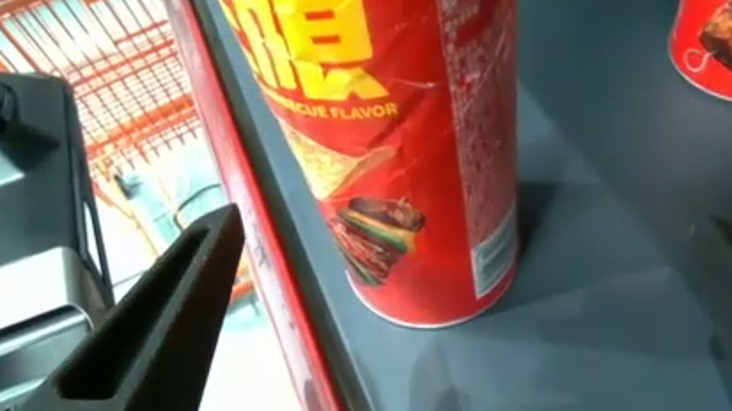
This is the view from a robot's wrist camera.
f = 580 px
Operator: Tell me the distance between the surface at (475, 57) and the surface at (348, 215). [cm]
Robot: Roughly 6 centimetres.
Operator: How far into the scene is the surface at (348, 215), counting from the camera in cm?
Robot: Somewhere near 16 centimetres.
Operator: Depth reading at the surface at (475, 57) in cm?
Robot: About 12 centimetres.
